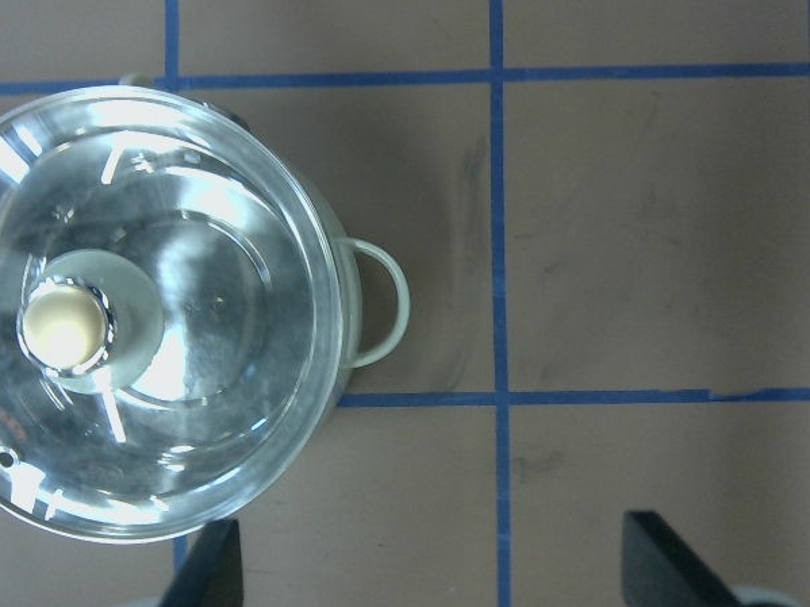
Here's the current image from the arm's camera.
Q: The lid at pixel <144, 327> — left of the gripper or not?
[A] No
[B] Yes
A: B
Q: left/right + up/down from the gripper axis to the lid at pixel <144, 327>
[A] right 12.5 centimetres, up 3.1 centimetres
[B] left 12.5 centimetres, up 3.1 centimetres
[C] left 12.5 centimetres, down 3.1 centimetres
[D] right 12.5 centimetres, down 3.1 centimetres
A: B
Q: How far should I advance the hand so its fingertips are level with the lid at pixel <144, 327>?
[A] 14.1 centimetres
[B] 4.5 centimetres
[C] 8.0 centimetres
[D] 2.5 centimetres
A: A
